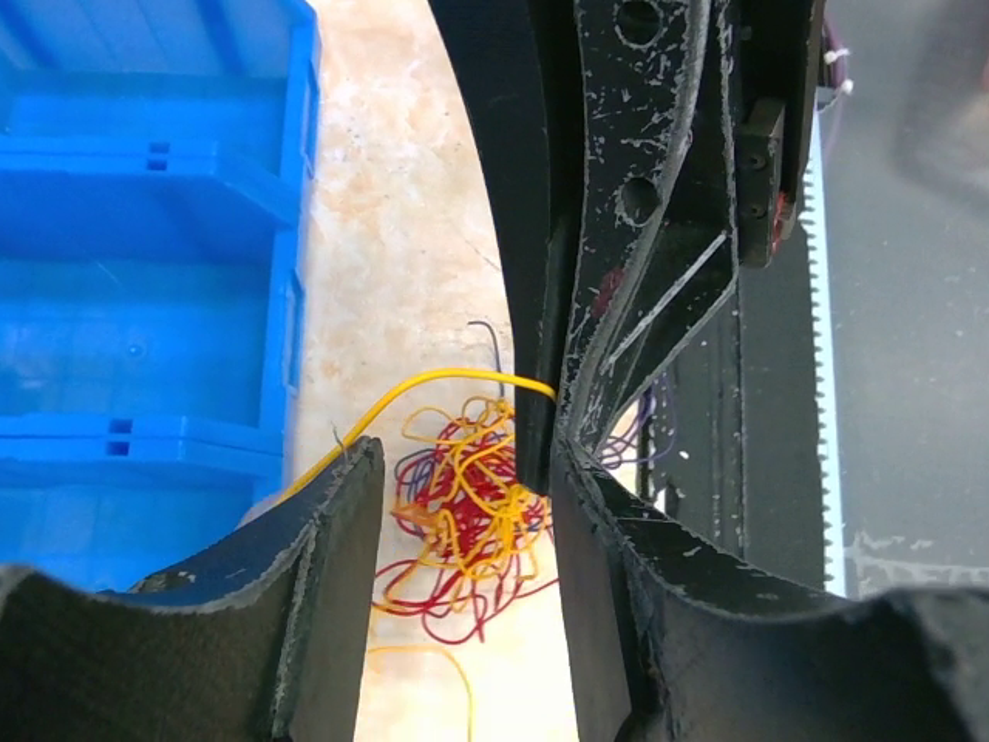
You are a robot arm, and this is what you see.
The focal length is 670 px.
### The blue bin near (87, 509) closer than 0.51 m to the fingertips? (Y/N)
Y

